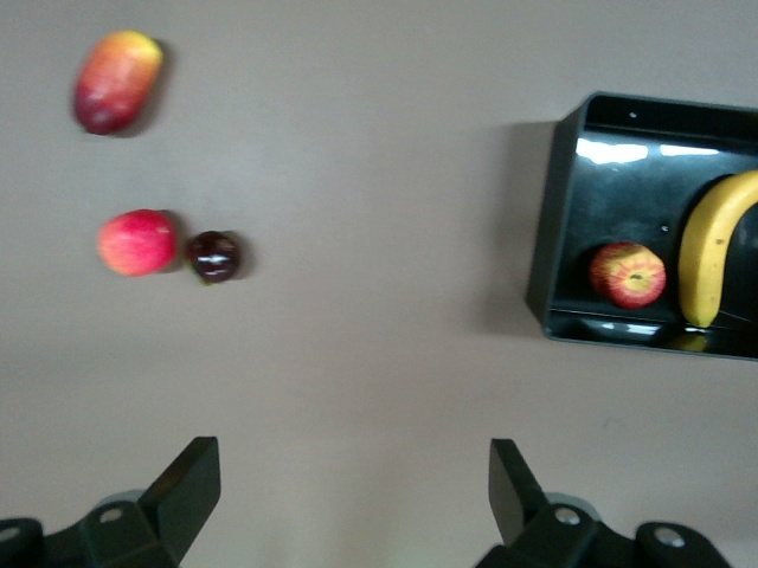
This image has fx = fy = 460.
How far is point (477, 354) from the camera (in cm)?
58.1
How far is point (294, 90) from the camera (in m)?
0.520
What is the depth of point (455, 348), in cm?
58.0
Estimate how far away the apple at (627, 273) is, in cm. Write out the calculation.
Actual size ~ 7.9 cm
Edge pixels: (597, 252), (658, 296)
Size in the image = sqrt((658 - 597)**2 + (296 - 252)**2) = 75 px
Depth = focal length * actual size / size in the image = 460 * 7.9 / 75 = 48.5 cm
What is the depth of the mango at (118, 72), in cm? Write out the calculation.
Actual size ~ 11.7 cm
Edge pixels: (93, 133), (136, 31)
Size in the image = sqrt((136 - 93)**2 + (133 - 31)**2) = 111 px
Depth = focal length * actual size / size in the image = 460 * 11.7 / 111 = 48.5 cm
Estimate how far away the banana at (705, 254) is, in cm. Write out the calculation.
Actual size ~ 16.6 cm
Edge pixels: (684, 315), (735, 174)
Size in the image = sqrt((735 - 684)**2 + (315 - 174)**2) = 150 px
Depth = focal length * actual size / size in the image = 460 * 16.6 / 150 = 50.9 cm
